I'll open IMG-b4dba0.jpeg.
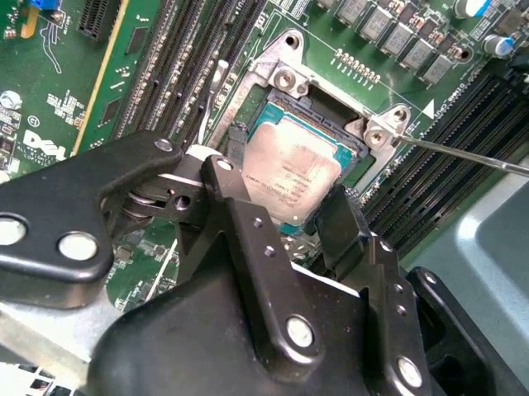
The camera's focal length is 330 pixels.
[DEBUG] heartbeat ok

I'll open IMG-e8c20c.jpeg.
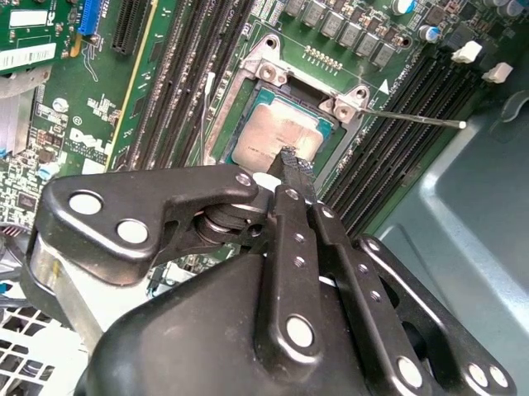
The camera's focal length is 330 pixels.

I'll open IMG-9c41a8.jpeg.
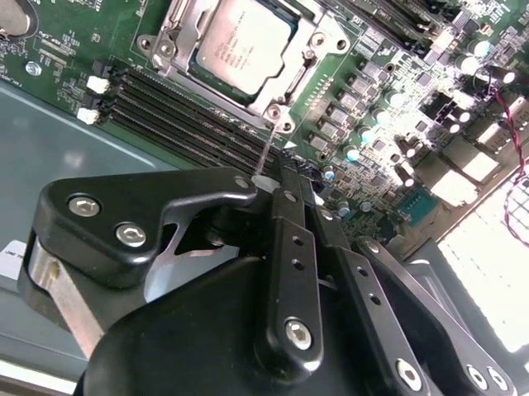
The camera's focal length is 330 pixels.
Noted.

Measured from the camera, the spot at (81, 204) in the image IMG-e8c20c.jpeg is 7 centimetres away.
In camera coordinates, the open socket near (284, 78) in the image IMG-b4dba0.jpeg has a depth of 13 centimetres.
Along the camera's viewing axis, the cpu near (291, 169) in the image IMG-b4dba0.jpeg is 14 centimetres out.
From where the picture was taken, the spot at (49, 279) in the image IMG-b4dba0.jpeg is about 5 centimetres away.
